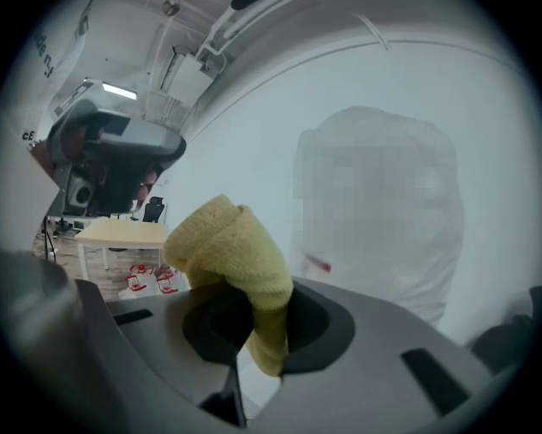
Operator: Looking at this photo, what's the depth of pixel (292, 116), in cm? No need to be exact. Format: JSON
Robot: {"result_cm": 48}
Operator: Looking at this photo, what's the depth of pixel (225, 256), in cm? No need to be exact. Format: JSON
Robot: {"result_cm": 7}
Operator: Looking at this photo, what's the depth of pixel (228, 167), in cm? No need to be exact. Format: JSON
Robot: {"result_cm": 76}
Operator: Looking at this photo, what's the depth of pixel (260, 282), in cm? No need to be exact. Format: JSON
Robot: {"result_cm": 7}
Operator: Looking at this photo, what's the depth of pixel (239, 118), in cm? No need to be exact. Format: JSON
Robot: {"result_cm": 77}
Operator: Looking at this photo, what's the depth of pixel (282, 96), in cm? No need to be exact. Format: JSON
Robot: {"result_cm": 53}
